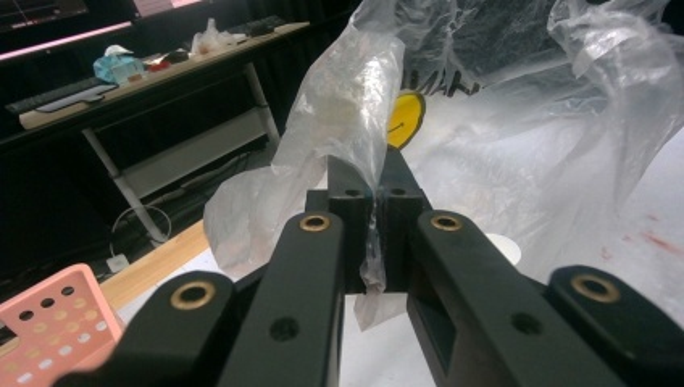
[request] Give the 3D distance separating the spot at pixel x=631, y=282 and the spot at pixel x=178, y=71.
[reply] 1186 millimetres
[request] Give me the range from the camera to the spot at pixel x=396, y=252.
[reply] 89 millimetres
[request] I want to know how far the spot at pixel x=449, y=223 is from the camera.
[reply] 83 millimetres
